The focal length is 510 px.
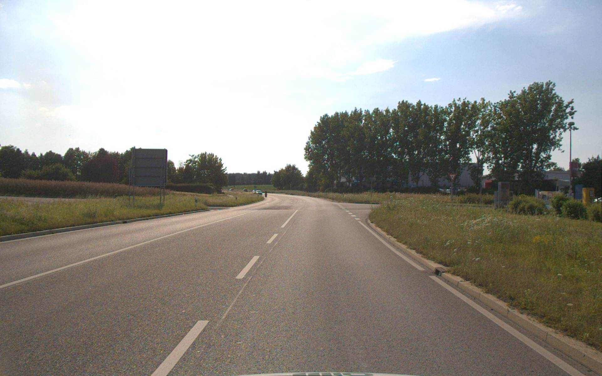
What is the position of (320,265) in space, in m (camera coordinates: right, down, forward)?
(0.30, 1.59, 10.47)

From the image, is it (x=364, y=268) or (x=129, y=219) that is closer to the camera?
(x=364, y=268)

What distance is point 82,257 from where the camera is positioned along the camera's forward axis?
36.9ft

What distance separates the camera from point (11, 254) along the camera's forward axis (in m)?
11.5

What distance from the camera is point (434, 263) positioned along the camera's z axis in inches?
405

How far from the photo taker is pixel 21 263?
10362 millimetres

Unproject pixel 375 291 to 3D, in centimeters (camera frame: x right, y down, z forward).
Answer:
(107, 158, 787)

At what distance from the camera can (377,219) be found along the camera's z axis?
22.2 meters

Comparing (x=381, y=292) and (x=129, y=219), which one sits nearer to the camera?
(x=381, y=292)

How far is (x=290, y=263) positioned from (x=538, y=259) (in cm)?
481

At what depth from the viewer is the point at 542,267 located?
8647 mm

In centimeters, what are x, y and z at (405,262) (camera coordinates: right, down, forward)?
(220, 162, 1116)

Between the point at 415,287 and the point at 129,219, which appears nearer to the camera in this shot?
the point at 415,287

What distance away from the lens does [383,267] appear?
409 inches

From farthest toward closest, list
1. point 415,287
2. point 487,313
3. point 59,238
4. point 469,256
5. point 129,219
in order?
point 129,219, point 59,238, point 469,256, point 415,287, point 487,313

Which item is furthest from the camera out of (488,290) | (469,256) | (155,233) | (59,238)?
(155,233)

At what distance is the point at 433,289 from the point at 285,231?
11.2 meters

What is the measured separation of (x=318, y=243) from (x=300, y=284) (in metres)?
6.71

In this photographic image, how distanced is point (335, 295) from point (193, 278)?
2.76m

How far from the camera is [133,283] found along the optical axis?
8.25 m

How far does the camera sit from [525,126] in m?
75.4

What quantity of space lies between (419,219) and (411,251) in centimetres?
692

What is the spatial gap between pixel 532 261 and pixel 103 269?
7990 millimetres
